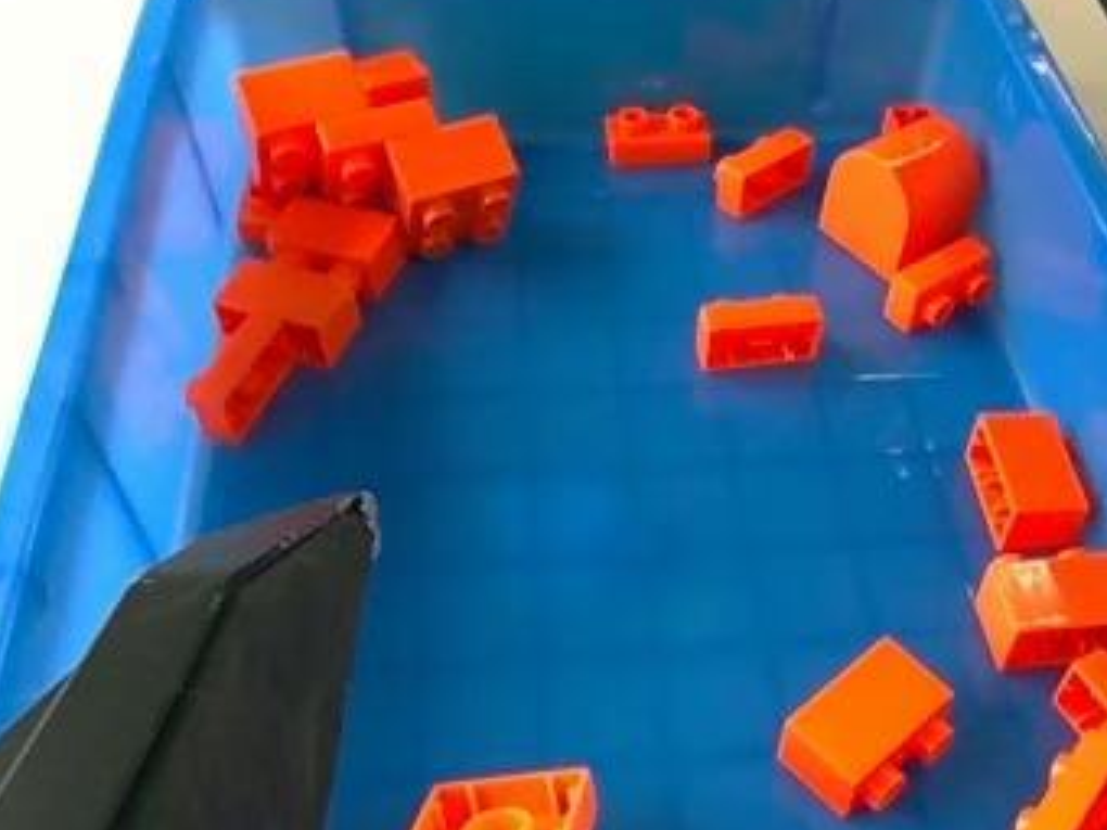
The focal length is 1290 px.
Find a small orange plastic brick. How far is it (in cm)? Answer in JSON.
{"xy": [870, 724], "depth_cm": 24.4}
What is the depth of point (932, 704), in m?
0.247
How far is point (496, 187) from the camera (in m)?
0.334
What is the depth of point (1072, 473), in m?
0.288
